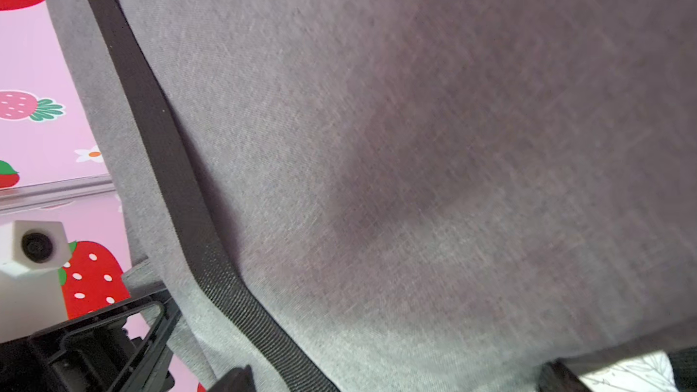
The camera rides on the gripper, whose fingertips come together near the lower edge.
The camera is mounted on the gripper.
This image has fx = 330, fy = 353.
three-part end effector move to the bag at (473, 150) ... right by 20 mm / up by 61 mm / forward by 19 mm
